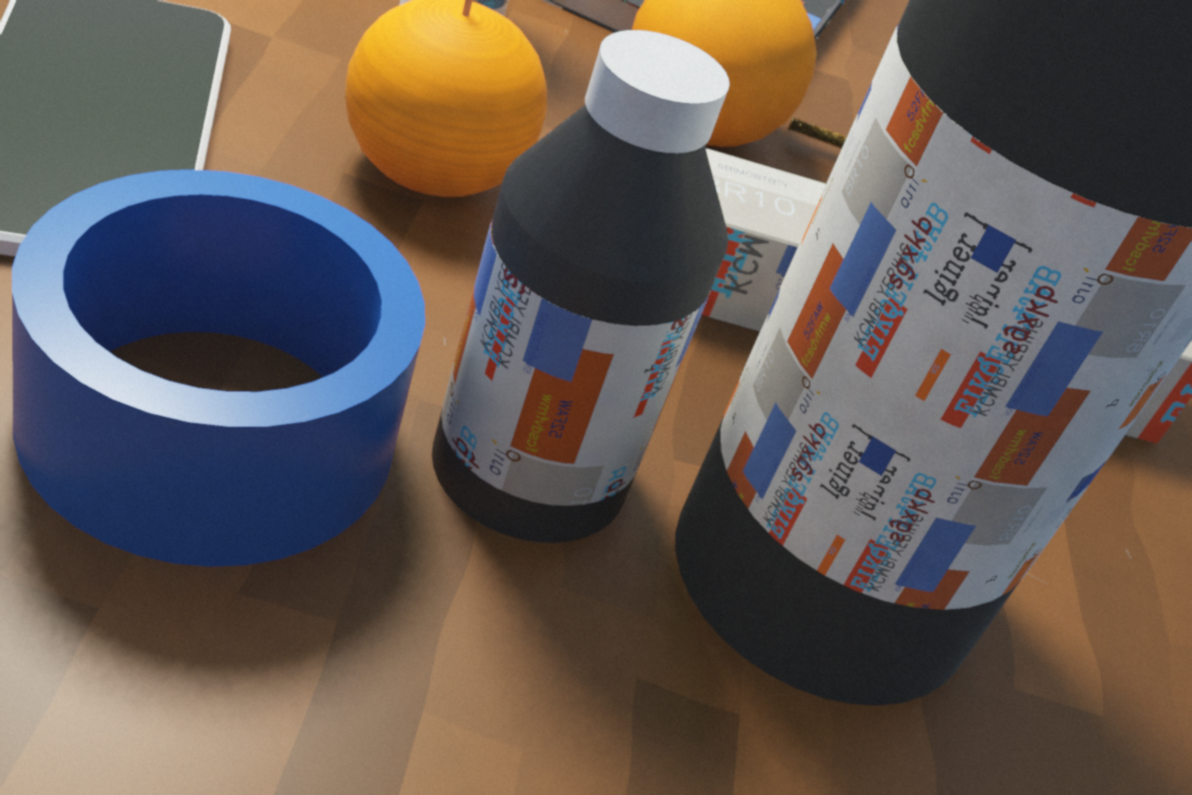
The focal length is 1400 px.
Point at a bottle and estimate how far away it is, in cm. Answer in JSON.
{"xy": [587, 297], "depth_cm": 32.1}
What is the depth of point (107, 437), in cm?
31.5
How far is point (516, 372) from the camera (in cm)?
34.2
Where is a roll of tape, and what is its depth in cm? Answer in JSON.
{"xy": [190, 442], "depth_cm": 31.2}
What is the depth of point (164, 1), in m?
0.513
